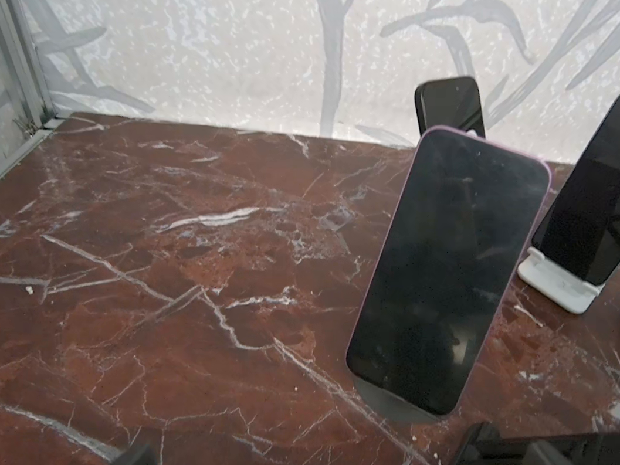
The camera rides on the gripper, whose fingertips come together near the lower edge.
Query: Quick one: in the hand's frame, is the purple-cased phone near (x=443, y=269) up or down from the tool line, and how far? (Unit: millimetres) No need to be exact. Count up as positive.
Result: -25
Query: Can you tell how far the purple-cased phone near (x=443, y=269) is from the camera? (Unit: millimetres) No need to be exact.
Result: 220
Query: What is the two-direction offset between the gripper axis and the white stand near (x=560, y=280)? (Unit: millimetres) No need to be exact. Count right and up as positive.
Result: 206, -110
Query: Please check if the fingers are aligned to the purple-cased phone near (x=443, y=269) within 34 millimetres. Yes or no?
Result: No
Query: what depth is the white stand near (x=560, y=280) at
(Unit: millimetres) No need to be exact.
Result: 369
